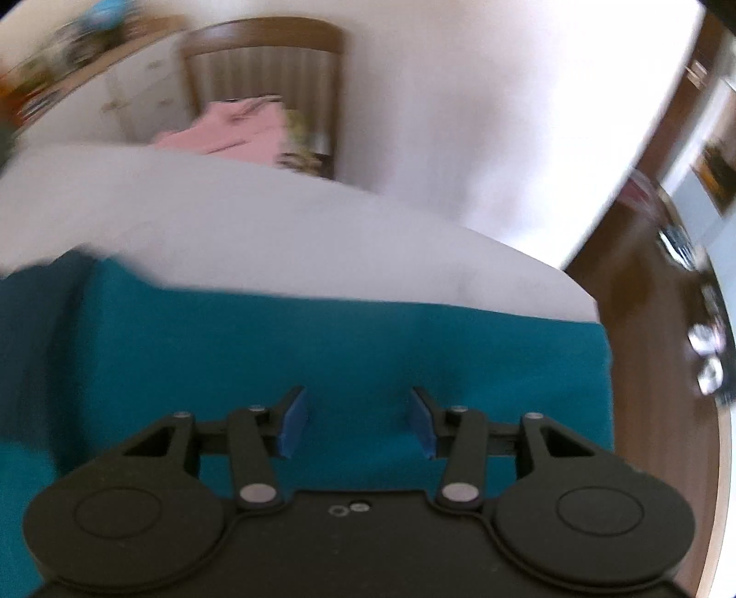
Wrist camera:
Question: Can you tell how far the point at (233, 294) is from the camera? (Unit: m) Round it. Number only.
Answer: 0.19

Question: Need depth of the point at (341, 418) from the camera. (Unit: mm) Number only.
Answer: 163

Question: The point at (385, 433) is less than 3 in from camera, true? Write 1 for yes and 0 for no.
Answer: 0

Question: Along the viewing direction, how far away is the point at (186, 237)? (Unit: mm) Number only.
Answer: 222

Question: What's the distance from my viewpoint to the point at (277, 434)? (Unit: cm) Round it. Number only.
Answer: 9

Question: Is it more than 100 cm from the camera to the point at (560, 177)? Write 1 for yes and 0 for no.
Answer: 0

